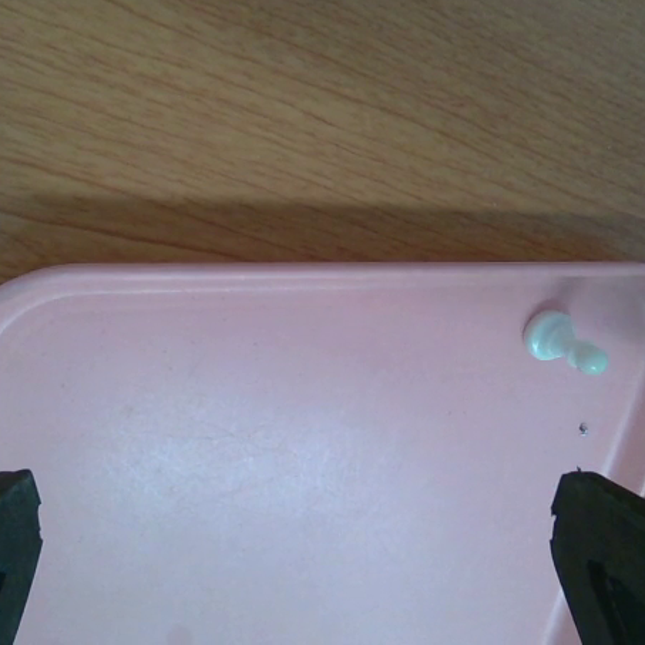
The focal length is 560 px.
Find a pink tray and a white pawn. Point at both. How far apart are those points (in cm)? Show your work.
Pink tray: at (276, 453), depth ≈ 16.2 cm
White pawn: at (548, 335), depth ≈ 16.7 cm
Offset in the image plane ≈ 8.9 cm
Depth offset = 16.7 - 16.2 = 0.5 cm
Distance = √(offset in the image plane² + depth offset²) = √(8.9² + 0.5²) = 8.9 cm
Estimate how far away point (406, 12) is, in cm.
12.9
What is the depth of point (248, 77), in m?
0.125
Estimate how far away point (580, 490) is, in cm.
8.6
